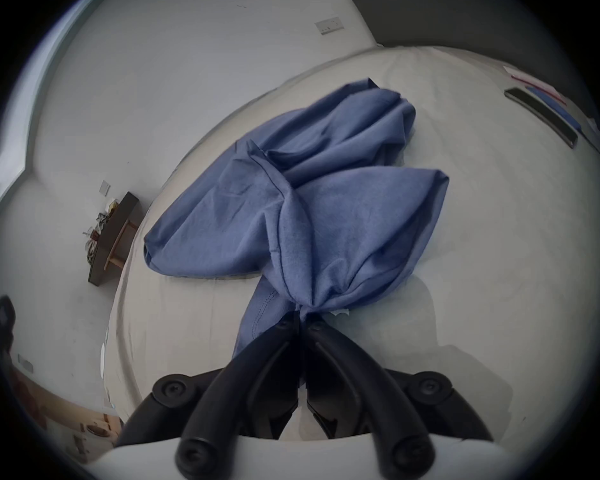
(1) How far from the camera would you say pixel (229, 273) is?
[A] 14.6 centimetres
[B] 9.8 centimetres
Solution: A
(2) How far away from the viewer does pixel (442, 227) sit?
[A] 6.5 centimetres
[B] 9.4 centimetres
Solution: B
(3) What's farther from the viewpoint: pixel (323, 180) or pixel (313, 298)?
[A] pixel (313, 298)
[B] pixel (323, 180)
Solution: B
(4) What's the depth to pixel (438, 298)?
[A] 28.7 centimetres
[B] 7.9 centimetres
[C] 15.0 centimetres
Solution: B
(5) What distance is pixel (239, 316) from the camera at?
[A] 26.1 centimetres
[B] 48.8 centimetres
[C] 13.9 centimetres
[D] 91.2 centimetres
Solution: C
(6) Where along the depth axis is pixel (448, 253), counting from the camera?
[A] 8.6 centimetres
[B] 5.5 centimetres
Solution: A
